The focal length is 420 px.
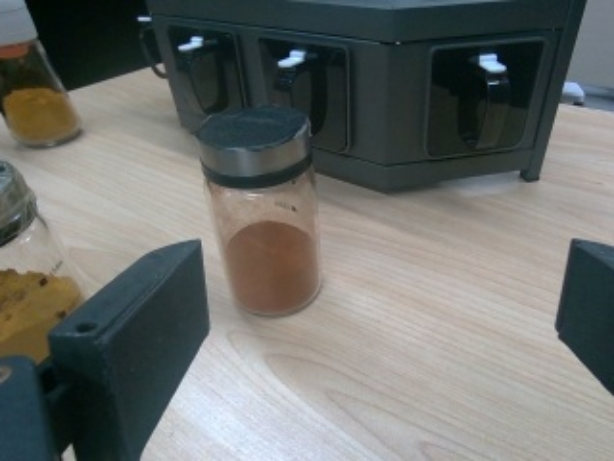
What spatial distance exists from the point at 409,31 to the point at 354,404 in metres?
0.264

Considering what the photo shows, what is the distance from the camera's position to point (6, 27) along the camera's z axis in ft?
1.560

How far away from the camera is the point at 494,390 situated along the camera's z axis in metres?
0.227

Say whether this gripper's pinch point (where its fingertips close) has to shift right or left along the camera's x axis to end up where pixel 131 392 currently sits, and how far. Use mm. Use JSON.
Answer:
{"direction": "left", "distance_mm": 47}

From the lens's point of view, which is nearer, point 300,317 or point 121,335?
point 121,335

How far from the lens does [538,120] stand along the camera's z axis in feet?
1.179

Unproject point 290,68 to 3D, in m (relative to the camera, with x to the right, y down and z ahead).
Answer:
(-0.013, -0.138, 0.357)

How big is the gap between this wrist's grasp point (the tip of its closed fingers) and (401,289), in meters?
0.199

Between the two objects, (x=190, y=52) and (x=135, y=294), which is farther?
(x=190, y=52)

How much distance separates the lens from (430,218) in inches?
14.48

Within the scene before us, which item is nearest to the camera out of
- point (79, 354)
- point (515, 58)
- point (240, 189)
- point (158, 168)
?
point (79, 354)

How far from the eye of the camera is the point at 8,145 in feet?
1.857

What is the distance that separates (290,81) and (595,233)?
291 mm

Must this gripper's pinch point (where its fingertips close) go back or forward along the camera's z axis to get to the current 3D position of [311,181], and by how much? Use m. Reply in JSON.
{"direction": "forward", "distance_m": 0.144}

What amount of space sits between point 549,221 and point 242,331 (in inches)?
10.79

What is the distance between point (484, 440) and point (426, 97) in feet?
0.846

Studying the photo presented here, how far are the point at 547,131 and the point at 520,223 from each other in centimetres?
9.5

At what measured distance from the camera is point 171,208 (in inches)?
16.35

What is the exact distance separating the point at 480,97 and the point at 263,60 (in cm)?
20.3

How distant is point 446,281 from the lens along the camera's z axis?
0.992 feet

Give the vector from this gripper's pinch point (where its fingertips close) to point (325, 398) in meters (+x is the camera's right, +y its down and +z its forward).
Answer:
(-0.009, 0.088, 0.124)

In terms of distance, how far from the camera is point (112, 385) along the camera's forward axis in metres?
0.064

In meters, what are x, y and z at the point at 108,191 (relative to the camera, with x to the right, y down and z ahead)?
(-0.204, -0.041, 0.452)

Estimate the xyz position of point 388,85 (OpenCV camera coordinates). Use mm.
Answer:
(66, -117, 332)

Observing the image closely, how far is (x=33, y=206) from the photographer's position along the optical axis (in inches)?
9.00

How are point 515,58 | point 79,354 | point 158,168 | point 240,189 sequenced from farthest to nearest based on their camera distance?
point 158,168 > point 515,58 > point 240,189 > point 79,354

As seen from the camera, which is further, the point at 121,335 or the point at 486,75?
the point at 486,75
